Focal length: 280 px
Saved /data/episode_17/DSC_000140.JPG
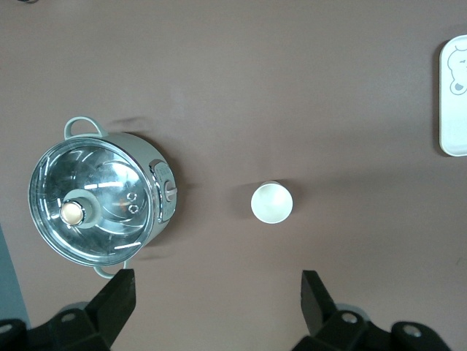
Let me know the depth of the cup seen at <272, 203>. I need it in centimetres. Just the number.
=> 53.3
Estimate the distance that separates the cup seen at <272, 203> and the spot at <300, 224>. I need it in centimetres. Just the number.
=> 12.3
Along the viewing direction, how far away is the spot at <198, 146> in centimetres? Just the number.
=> 60.7
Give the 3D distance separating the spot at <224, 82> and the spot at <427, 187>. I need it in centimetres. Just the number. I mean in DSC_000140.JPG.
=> 46.7
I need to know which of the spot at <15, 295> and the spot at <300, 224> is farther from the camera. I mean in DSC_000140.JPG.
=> spot at <15, 295>
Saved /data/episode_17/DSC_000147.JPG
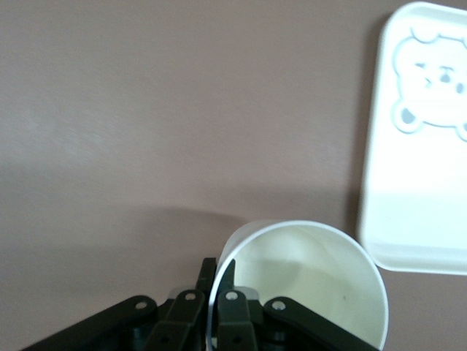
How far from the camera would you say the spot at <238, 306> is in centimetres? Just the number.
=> 11.1
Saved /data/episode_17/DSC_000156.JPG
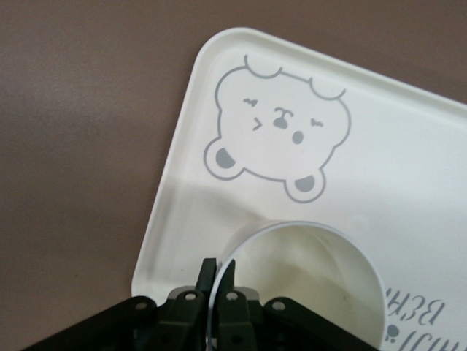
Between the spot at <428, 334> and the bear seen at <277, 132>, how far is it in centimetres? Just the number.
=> 20.8
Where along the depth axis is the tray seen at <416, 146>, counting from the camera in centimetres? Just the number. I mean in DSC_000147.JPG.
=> 24.4
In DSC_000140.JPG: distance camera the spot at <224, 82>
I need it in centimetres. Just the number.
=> 57.8
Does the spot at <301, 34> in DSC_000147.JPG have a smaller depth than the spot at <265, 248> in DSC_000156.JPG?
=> No
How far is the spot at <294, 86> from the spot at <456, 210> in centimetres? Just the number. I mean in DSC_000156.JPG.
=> 16.3
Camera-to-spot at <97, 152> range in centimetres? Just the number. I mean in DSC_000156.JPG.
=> 20.3
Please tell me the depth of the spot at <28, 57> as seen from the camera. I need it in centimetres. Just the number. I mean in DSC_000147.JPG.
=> 20.4
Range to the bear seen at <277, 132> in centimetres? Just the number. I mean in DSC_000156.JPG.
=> 20.7
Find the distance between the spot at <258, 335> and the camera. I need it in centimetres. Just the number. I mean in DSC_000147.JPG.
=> 10.7
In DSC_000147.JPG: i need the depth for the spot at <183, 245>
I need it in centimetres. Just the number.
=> 22.4
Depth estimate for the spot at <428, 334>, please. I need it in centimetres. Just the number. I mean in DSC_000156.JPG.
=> 23.2
